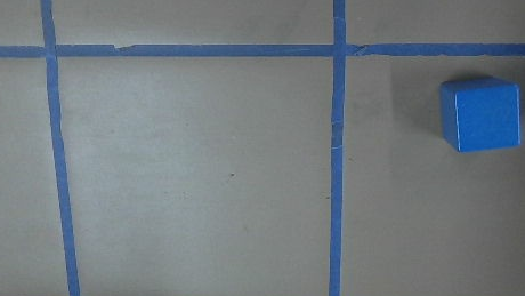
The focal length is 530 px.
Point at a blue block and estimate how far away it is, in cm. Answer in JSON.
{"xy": [479, 108], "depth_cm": 41.0}
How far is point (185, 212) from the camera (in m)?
0.484
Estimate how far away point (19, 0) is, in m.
0.444
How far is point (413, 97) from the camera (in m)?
0.458
